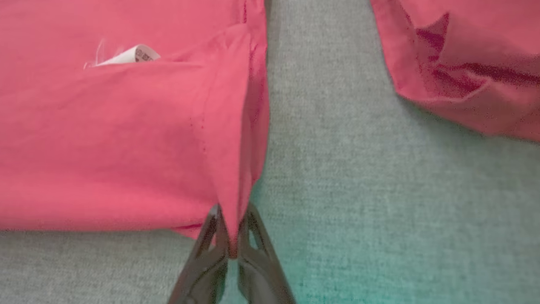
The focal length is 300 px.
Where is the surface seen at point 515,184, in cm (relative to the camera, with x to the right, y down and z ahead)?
(8.7, 1.2, 11.5)

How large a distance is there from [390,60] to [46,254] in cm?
16.6

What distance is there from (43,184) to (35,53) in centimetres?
9.4

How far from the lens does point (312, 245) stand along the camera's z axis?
0.104m

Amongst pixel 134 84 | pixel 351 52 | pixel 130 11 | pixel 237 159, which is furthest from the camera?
pixel 130 11

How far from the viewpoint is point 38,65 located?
155 millimetres

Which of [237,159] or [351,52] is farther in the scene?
[351,52]

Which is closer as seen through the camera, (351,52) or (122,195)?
(122,195)

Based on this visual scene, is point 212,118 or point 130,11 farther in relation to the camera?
point 130,11

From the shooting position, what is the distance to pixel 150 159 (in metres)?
0.109

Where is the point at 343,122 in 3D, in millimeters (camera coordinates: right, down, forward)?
(30, -12, 131)

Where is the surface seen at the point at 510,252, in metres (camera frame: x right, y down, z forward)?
(0.078, 0.033, 0.102)

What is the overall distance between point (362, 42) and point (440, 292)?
0.377 ft

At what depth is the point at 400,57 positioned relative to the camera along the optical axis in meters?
0.142

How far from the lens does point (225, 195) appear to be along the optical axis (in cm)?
9.4

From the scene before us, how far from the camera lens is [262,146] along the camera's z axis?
119 mm

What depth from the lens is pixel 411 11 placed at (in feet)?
0.440

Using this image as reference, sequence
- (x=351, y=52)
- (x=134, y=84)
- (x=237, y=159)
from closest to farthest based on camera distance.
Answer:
(x=237, y=159) → (x=134, y=84) → (x=351, y=52)

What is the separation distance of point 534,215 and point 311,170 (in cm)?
7.6

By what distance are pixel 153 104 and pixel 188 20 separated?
74 mm

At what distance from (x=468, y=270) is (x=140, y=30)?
182mm

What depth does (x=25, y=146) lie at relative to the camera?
0.392ft

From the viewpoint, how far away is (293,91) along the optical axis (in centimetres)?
14.1
